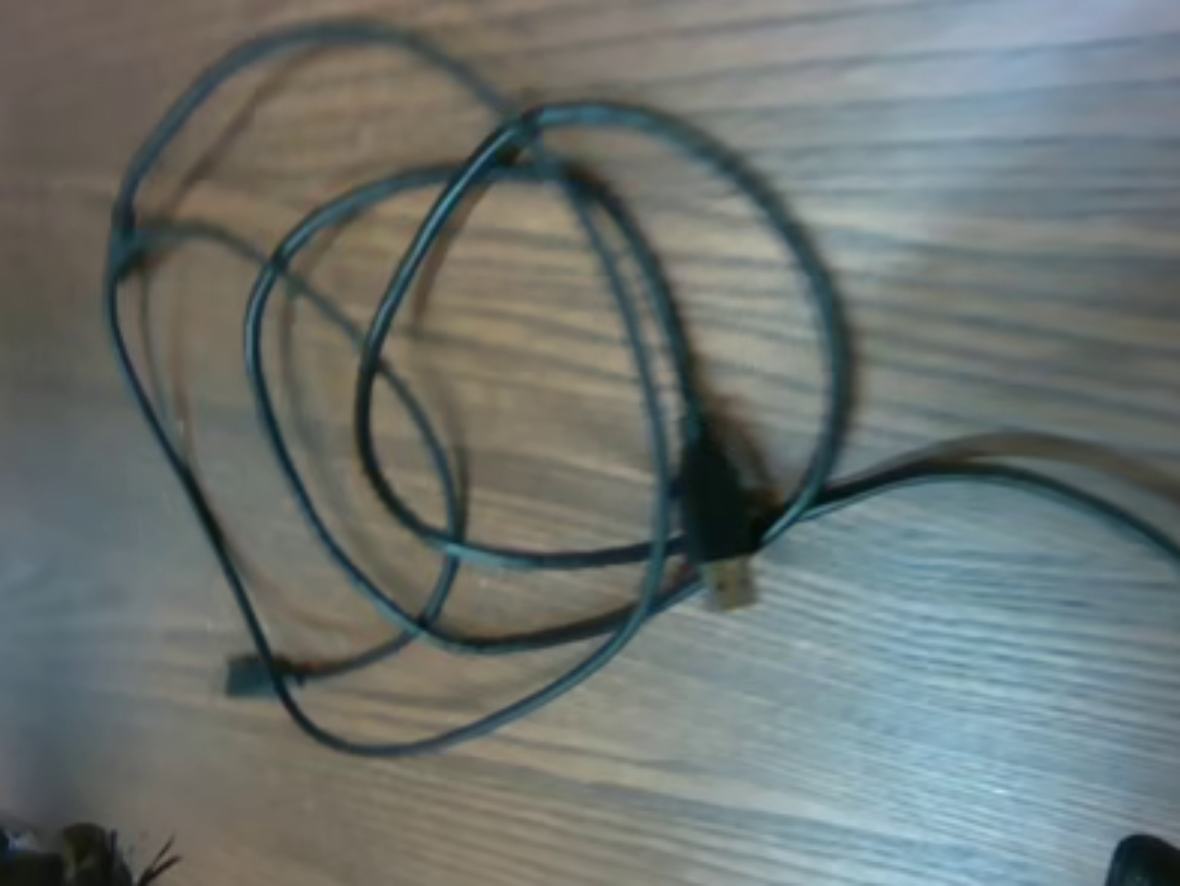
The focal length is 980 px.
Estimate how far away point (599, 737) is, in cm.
30.7
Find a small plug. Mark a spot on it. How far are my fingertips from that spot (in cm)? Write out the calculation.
Where the fingertips would meet: pixel (629, 882), depth: about 9.5 cm
Small plug: pixel (716, 503), depth: about 23.5 cm
Ahead = object depth - fingertip depth = 23.5 - 9.5 = 14.0 cm
Right of the fingertips: about 2.1 cm
Down from the fingertips: about -4.0 cm
Straight-line distance = sqrt(ahead^2 + right^2 + down^2) = sqrt(14.0^2 + 2.1^2 + (-4.0)^2) = 14.7 cm
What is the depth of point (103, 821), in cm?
49.4
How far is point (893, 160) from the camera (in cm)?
20.1
